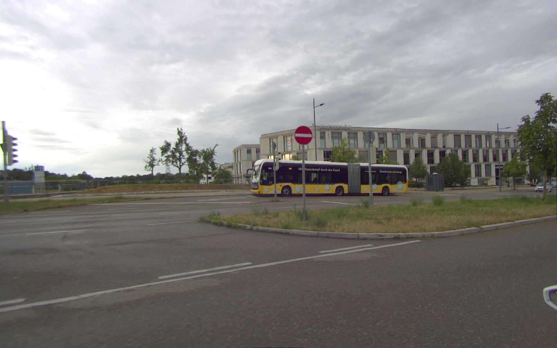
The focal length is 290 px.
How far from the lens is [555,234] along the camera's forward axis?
784 cm

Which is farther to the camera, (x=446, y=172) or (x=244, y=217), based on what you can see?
(x=446, y=172)

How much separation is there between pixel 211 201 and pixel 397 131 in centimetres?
6202

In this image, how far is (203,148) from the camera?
139 ft

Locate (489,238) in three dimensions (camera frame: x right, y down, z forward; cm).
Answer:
(529, 152, 722)

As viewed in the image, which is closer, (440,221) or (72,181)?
(440,221)

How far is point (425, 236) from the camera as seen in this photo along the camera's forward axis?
24.0 ft

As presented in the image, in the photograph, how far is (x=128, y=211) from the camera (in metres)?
13.4

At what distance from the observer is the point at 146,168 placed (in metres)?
40.7

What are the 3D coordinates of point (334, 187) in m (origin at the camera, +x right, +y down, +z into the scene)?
(5.49, 1.12, 28.81)

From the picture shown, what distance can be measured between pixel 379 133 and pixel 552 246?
66.1m

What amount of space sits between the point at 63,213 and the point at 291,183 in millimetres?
17702

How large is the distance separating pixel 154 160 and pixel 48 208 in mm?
28004

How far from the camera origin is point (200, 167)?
42.7 m

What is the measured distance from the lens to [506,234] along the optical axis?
779 centimetres

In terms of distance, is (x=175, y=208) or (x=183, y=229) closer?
(x=183, y=229)

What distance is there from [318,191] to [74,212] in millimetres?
19988

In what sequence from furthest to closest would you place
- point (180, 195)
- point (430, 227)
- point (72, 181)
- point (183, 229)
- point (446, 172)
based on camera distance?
1. point (446, 172)
2. point (72, 181)
3. point (180, 195)
4. point (183, 229)
5. point (430, 227)

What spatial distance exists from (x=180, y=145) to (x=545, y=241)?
35.0 meters

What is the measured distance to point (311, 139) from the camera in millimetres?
8807

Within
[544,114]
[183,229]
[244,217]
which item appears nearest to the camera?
[183,229]

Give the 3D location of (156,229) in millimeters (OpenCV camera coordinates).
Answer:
(-3642, 1495, 8370)

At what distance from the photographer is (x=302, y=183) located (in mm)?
27293
